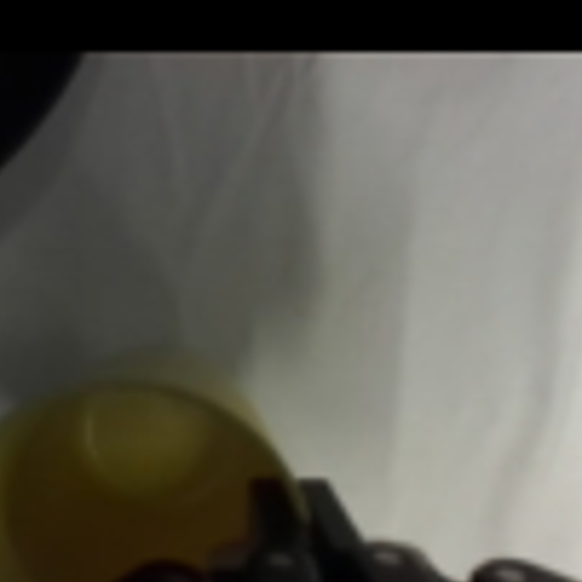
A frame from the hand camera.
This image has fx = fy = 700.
[request] How far away does the point at (x=509, y=95) sit from the point where this was shot?
[reply] 25 cm.
[request] Distance, the point at (x=573, y=146) to the point at (x=533, y=521)?
[reply] 14 cm.
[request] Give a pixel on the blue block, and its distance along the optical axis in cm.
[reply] I don't see the blue block anywhere in the frame.
[request] Tell me the distance between the camera and the yellow cup at (x=106, y=498).
[reply] 19 cm.
